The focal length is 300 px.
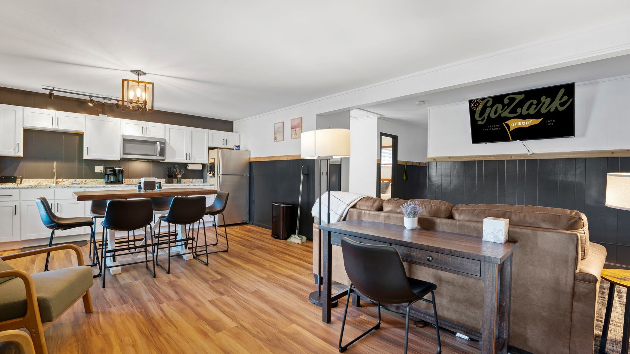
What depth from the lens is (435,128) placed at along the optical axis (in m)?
5.34

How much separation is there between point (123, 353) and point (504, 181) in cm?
498

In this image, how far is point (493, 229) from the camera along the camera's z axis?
187 cm

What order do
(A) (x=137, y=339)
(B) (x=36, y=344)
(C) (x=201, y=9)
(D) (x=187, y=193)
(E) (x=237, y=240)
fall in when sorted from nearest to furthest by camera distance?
1. (B) (x=36, y=344)
2. (A) (x=137, y=339)
3. (C) (x=201, y=9)
4. (D) (x=187, y=193)
5. (E) (x=237, y=240)

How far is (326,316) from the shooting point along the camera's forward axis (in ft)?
7.69

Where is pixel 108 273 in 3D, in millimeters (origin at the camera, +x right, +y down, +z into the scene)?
(-2369, 1108, 3381)

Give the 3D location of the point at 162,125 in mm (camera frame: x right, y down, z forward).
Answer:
(-3118, -1044, 6011)

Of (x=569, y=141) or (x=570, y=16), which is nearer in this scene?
(x=570, y=16)

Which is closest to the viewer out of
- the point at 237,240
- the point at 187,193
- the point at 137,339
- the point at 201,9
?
the point at 137,339

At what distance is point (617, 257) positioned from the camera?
3703 millimetres

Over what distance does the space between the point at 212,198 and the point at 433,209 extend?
16.4 ft

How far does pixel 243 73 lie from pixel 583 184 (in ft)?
15.3

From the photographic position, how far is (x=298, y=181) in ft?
18.1

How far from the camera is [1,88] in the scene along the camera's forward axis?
4.66 m

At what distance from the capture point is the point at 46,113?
4816 millimetres

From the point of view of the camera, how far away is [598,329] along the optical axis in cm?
226

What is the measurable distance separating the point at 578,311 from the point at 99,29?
13.8 ft

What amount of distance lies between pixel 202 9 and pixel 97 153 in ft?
14.0

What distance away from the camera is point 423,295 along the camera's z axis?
5.72 ft

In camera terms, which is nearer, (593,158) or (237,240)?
(593,158)

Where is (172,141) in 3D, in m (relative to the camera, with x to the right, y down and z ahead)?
(-2.99, -0.74, 6.17)

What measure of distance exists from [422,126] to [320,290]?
5.85 meters
